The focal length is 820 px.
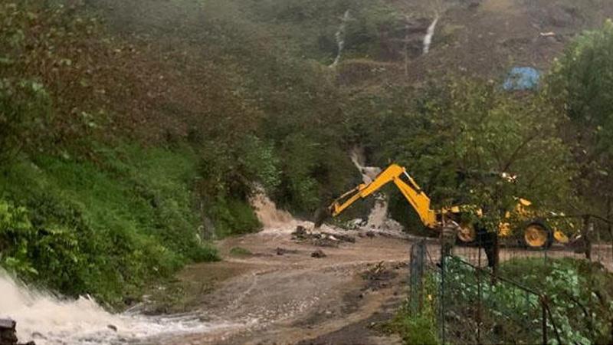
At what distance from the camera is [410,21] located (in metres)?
64.8

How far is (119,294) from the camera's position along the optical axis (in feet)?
47.8

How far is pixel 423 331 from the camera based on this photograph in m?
10.5

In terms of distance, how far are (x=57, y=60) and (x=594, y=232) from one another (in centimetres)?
1230

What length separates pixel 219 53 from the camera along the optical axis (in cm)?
3170

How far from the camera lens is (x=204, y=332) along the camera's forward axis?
11961 millimetres

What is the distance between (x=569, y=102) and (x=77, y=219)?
1967 cm

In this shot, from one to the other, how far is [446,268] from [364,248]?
16.0 meters

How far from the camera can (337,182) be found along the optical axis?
35.2 meters

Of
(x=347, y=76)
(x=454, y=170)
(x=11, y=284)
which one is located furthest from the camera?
(x=347, y=76)

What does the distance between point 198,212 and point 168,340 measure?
13721mm

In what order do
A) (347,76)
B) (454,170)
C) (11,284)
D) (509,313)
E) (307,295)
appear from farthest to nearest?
(347,76), (454,170), (307,295), (11,284), (509,313)

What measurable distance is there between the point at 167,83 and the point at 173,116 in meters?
1.57

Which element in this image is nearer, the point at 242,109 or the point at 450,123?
the point at 450,123

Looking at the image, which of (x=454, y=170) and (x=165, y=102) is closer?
(x=454, y=170)

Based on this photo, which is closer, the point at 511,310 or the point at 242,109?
the point at 511,310

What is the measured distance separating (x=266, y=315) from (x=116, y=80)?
30.9 feet

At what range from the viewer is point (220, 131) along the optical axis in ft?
89.1

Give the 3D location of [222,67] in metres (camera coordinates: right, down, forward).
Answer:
(-3.09, -3.85, 30.12)

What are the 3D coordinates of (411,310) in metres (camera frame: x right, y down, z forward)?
(1.49, 1.95, 11.63)

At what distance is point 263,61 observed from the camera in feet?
111

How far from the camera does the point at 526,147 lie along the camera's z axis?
16.3 m

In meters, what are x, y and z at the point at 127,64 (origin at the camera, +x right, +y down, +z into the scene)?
(-4.81, -2.92, 22.03)
